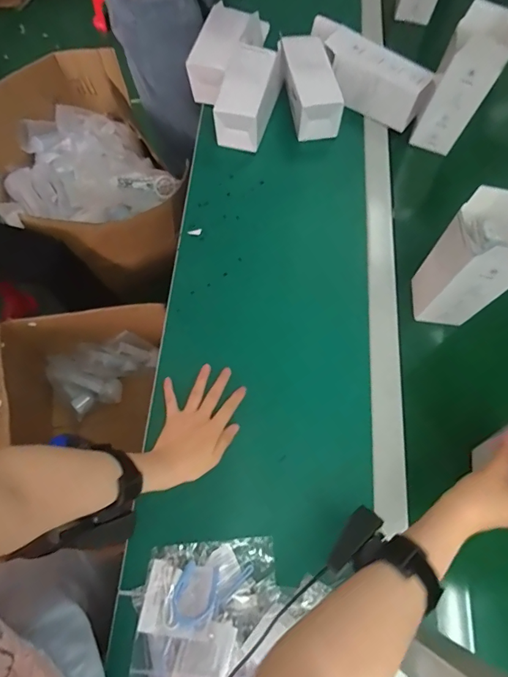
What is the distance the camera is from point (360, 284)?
655 mm

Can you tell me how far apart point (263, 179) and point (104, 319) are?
620 millimetres

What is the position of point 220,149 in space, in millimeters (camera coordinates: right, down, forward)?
(-60, -334, 743)

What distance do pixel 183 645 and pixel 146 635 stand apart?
1.66 inches

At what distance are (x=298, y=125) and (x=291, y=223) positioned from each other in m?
0.19

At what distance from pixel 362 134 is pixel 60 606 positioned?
2.683 feet

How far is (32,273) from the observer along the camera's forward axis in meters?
1.07

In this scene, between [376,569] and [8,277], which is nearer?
[376,569]

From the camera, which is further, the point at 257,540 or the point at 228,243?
the point at 228,243

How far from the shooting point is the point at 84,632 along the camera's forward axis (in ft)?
1.42

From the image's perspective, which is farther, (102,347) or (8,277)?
(102,347)

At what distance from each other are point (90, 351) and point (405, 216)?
0.96m

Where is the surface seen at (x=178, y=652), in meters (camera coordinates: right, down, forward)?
(-0.079, 0.328, 0.441)

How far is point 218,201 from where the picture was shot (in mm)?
689

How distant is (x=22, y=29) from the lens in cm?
199.7

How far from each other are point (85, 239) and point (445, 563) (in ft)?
3.07

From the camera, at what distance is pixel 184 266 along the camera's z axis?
0.65 metres

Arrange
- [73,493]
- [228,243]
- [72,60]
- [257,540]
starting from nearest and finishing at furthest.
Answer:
[73,493], [257,540], [228,243], [72,60]

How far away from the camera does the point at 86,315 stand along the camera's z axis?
1.10 metres

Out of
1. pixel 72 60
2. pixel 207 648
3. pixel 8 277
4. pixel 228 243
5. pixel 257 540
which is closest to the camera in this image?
pixel 207 648

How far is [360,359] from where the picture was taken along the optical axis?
607 mm

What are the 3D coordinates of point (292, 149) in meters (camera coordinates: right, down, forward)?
(0.068, -0.334, 0.745)

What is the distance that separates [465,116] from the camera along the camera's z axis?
68.4 centimetres
